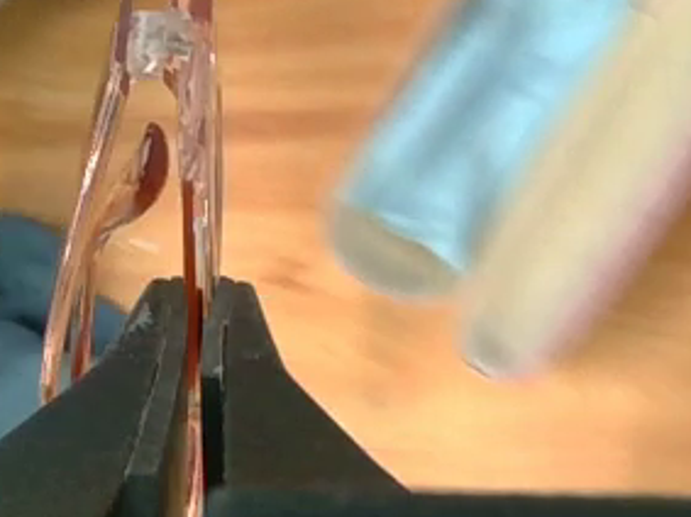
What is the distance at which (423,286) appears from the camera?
394 mm

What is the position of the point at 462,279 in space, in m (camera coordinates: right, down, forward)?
(0.041, 0.007, 0.388)

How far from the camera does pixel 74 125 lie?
0.505 m

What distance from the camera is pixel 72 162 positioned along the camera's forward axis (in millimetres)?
503

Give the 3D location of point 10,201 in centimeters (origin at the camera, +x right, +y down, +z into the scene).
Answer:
(-17.0, -2.9, 51.9)

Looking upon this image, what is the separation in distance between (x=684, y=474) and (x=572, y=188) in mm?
100

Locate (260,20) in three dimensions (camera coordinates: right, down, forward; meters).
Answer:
(-0.039, -0.107, 0.461)

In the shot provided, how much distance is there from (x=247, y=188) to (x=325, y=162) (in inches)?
1.53

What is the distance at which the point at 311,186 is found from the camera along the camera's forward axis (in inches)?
17.25

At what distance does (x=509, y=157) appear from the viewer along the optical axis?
1.262ft

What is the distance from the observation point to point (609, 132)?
1.199 ft

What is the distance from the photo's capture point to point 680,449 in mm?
363

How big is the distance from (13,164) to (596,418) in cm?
31.1

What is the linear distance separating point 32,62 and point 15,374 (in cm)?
17.2

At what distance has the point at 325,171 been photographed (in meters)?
0.437

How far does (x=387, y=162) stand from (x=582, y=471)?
0.126m

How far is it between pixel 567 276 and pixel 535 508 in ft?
0.984

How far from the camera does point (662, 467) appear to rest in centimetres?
36.4
